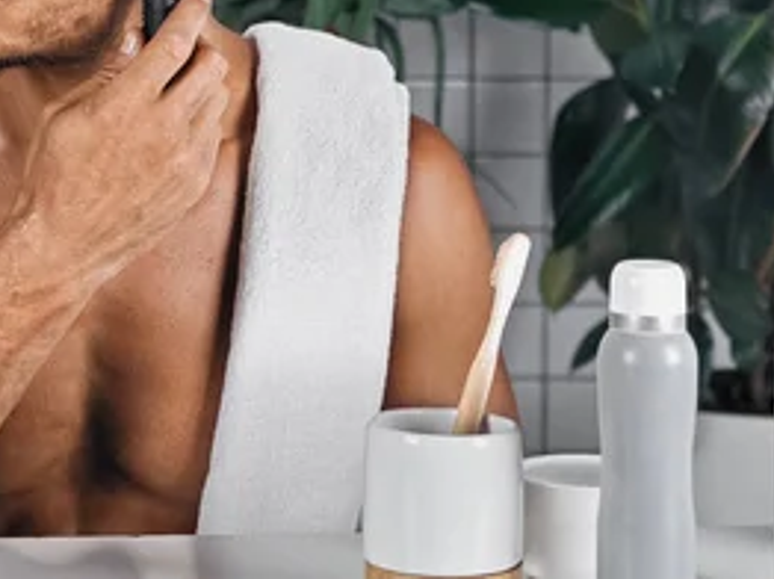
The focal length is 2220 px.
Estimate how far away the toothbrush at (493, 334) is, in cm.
106.4
